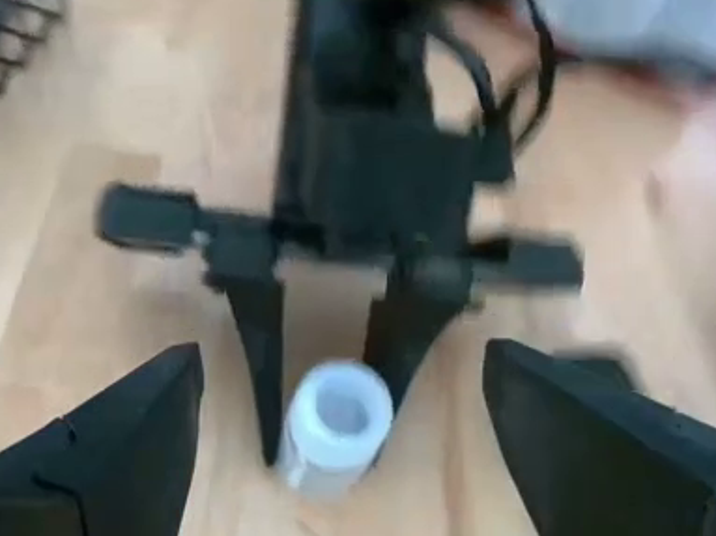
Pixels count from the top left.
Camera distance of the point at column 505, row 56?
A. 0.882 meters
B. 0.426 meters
B. 0.426 meters

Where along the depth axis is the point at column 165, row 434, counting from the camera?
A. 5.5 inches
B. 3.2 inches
B. 3.2 inches

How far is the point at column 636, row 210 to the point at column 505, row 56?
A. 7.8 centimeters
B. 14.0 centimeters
B. 14.0 centimeters

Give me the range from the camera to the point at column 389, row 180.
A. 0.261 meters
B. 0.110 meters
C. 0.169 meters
C. 0.169 meters

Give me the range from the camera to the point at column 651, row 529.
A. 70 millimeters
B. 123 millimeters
A. 70 millimeters

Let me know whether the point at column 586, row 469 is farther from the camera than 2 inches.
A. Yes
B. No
A. Yes

